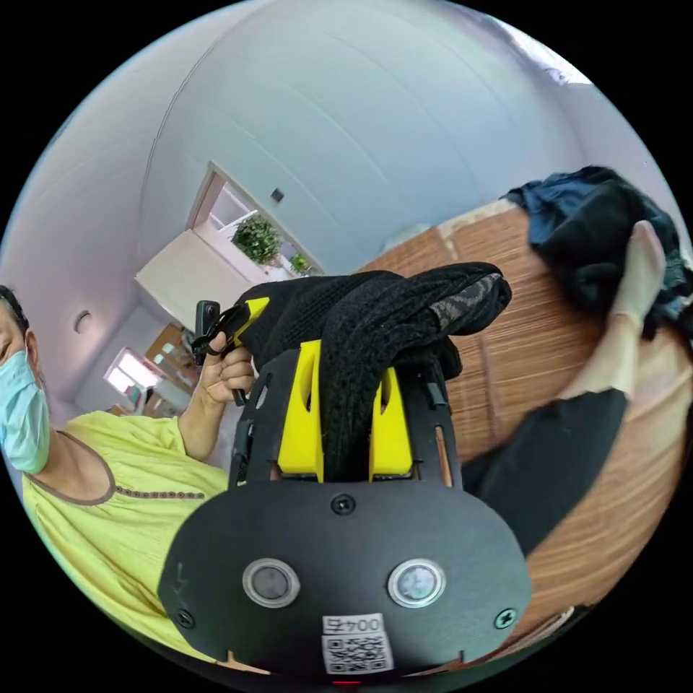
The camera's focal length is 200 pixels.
If I'm looking through this camera, how far away is the spot at pixel column 228, row 367?
Answer: Around 262 millimeters.
Where along the depth axis is the spot at pixel column 238, row 368, counting from the camera?
Answer: Around 262 millimeters.
From this vantage point, how far off is the spot at pixel column 240, row 367?
Answer: Around 263 millimeters.
need distance the spot at pixel column 238, row 368 to the spot at pixel column 240, row 367
Answer: Around 3 millimeters.
